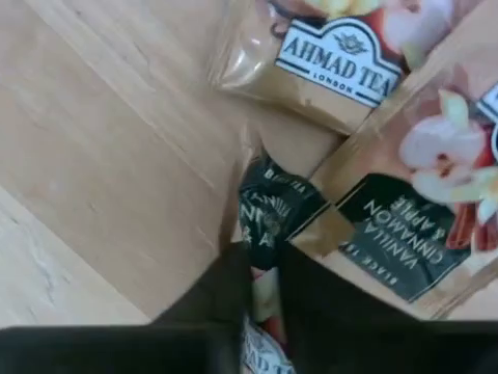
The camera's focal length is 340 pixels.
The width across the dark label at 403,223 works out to 0.027 m.
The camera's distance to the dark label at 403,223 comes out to 0.096 m.
